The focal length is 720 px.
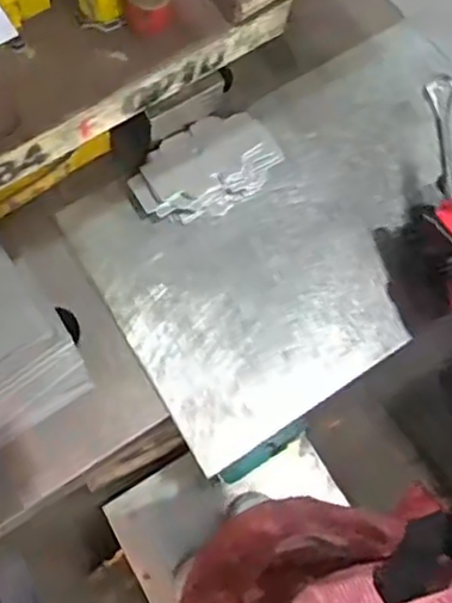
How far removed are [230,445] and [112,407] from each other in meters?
0.103

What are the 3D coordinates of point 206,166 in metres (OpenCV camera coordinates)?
(-0.017, -0.123, 0.645)

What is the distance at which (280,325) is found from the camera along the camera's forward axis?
655 mm

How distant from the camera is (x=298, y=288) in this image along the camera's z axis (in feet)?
2.167

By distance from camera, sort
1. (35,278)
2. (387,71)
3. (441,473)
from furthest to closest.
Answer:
(441,473) > (387,71) > (35,278)

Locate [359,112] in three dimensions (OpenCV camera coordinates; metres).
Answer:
(0.129, -0.182, 0.690)

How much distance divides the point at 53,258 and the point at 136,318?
0.091 metres

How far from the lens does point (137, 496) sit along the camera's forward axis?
1.416 metres

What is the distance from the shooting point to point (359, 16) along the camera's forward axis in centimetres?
75.4

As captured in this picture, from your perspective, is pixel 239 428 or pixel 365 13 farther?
pixel 365 13

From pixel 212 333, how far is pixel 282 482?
34.09 inches

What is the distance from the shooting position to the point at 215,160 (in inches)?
25.48

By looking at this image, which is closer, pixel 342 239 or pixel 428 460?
pixel 342 239

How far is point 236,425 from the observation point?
2.070ft

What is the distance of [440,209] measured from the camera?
0.600 metres

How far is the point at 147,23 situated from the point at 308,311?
28.6 cm

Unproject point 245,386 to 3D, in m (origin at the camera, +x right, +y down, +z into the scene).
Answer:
(0.015, 0.068, 0.640)

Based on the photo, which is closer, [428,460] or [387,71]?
[387,71]

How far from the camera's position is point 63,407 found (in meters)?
0.612

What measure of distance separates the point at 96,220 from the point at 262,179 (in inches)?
6.21

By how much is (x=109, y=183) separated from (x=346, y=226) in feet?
0.726

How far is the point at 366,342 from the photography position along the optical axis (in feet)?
2.153

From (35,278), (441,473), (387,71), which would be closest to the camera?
(35,278)
